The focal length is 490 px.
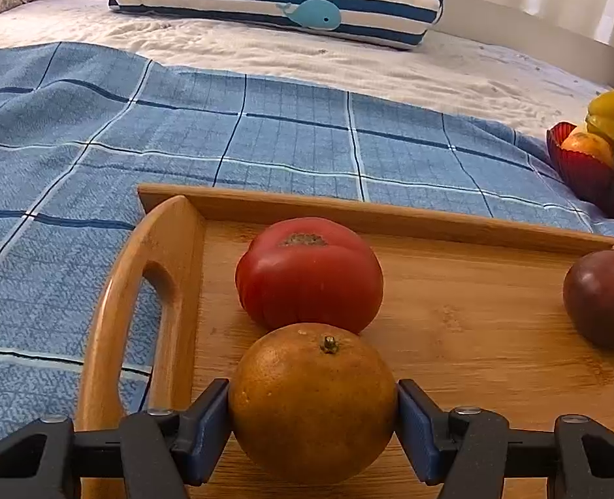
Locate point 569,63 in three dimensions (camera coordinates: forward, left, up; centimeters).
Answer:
(146.0, -92.3, 67.3)

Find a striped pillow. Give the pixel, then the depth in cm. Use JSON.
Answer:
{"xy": [280, 0], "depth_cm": 90.9}

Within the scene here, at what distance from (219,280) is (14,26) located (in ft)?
3.192

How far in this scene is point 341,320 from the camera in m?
0.205

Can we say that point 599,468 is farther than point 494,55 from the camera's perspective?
No

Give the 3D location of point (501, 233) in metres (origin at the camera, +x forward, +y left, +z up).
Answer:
(0.318, -0.134, 0.012)

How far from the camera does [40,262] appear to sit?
237 mm

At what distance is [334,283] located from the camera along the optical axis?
7.96 inches

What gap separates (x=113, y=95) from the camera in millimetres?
437

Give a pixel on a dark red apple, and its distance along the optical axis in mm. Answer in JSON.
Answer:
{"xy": [611, 298], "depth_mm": 234}

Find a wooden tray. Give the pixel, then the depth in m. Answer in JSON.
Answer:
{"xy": [483, 330], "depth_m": 0.247}

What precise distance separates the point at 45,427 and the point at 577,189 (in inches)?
21.03

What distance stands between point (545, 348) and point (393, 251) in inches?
4.24

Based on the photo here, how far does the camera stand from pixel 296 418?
0.120m

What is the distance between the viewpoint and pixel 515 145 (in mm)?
545

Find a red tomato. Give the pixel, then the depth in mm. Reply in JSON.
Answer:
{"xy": [309, 277], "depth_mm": 201}

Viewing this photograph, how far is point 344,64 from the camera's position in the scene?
0.749m

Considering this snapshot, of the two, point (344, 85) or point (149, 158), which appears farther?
point (344, 85)

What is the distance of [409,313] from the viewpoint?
0.249 meters

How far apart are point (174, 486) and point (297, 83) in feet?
1.599

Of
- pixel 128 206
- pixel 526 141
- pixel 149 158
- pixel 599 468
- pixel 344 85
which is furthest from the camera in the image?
pixel 344 85
